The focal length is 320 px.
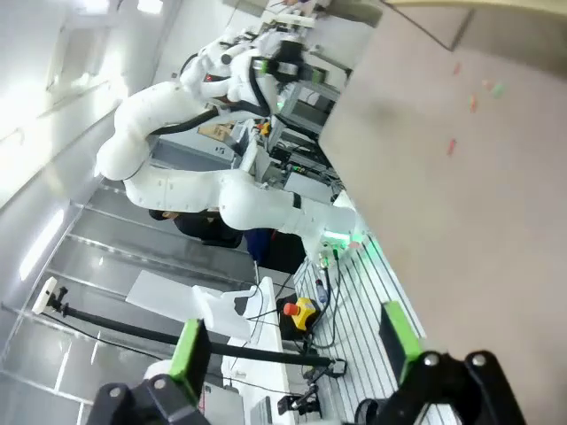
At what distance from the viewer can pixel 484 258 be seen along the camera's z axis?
37.0 cm

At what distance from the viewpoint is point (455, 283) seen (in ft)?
1.335

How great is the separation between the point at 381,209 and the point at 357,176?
0.154 metres

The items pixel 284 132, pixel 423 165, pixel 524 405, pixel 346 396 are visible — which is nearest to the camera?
pixel 524 405

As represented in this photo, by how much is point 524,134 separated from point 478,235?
159 millimetres

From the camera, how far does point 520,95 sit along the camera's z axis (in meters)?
0.347

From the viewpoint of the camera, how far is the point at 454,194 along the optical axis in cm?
44.7

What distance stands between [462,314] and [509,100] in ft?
1.053

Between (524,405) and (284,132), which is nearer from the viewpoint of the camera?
(524,405)

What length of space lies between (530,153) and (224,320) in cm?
83.9

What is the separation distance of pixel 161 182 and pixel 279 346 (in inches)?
21.58

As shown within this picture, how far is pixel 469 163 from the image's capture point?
0.432 meters

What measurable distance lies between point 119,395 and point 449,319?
43.7cm

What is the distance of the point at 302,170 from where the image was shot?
7.013 feet

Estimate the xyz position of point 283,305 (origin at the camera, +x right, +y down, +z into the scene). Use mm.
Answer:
(20, 263, 988)

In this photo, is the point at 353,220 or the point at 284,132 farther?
the point at 284,132

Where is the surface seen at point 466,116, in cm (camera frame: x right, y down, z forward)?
(31.1, -17.4, 44.9)

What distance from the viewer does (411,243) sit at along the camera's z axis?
512 millimetres

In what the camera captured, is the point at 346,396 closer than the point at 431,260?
No

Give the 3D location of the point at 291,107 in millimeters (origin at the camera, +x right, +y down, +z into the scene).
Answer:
(86, -684, 1849)

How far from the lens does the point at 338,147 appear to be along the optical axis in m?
0.891

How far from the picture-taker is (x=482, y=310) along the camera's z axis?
0.346 m

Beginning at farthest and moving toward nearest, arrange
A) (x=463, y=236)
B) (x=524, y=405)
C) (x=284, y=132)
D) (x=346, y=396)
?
1. (x=284, y=132)
2. (x=346, y=396)
3. (x=463, y=236)
4. (x=524, y=405)
